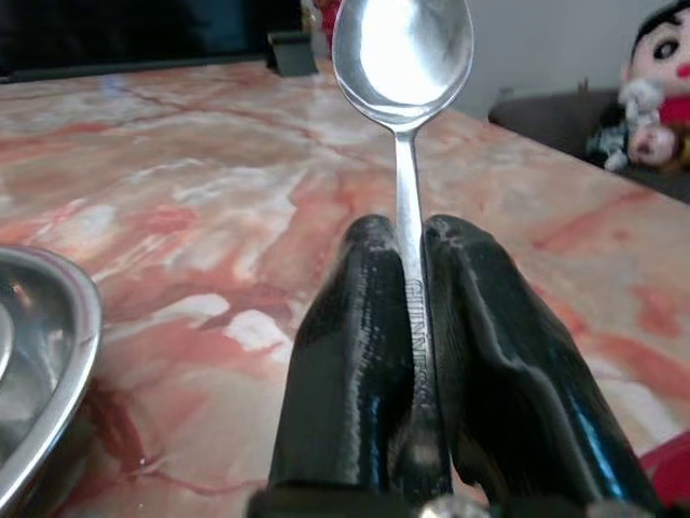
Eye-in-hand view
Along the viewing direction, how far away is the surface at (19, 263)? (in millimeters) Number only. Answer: 165
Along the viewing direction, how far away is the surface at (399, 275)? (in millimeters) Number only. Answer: 71
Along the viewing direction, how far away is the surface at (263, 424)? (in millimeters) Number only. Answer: 164
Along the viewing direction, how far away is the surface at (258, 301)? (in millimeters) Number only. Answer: 232
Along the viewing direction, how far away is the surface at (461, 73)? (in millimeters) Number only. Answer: 123
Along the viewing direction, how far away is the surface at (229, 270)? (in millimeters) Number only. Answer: 260
